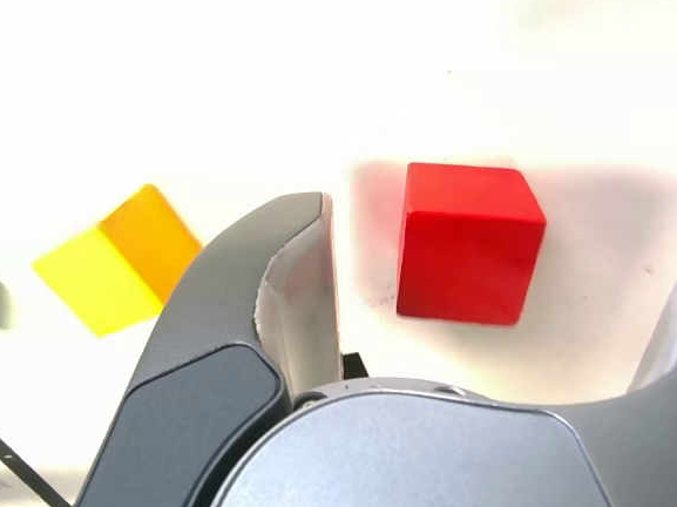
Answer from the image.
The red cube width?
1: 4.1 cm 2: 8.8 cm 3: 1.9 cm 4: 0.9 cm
1
